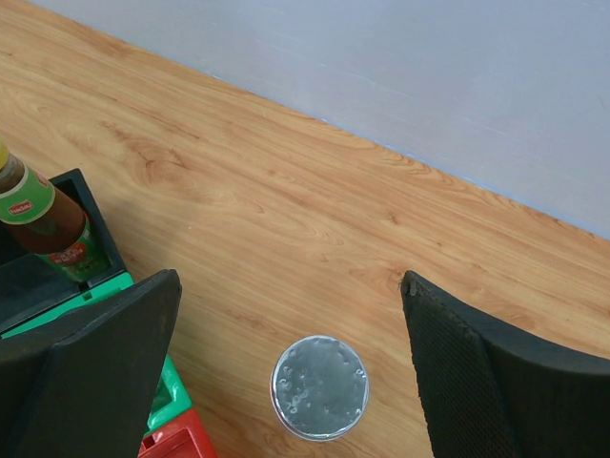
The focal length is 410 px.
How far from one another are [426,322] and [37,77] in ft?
1.982

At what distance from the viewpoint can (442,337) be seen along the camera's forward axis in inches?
4.03

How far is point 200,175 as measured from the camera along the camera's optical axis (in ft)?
1.549

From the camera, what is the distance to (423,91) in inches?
16.34

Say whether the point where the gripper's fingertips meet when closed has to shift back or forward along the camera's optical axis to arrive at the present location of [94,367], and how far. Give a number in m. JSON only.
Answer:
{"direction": "back", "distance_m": 0.057}

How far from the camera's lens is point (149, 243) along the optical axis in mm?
431

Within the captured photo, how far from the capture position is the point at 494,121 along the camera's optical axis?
1.337ft

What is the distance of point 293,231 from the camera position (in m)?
0.447

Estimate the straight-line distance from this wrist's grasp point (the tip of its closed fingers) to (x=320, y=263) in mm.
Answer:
284

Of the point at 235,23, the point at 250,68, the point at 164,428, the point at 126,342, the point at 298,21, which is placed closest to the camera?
the point at 126,342

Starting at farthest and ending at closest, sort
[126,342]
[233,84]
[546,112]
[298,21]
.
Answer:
[233,84] > [298,21] > [546,112] > [126,342]

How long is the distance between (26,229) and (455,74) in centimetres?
38.8

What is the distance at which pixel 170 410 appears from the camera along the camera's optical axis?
0.951ft

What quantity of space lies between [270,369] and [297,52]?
331 millimetres

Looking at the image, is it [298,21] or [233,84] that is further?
[233,84]

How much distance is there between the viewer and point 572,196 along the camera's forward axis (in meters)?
0.439

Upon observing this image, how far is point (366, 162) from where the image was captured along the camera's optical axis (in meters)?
0.493

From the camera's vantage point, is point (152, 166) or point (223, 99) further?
point (223, 99)

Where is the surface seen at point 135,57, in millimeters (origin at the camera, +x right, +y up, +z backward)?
(-230, 233, -551)

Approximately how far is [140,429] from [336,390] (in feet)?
0.454

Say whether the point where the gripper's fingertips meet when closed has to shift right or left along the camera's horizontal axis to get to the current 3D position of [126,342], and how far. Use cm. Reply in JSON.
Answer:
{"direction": "left", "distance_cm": 4.0}

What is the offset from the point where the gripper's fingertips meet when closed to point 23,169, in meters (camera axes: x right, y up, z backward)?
(-0.186, 0.059, -0.127)

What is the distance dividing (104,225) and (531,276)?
429 millimetres

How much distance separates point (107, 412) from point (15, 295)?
15.02 inches

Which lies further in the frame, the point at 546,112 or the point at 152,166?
the point at 152,166

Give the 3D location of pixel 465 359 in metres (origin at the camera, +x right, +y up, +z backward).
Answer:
(0.034, -0.028, -0.088)

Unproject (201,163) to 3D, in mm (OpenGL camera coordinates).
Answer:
(-122, 77, -480)
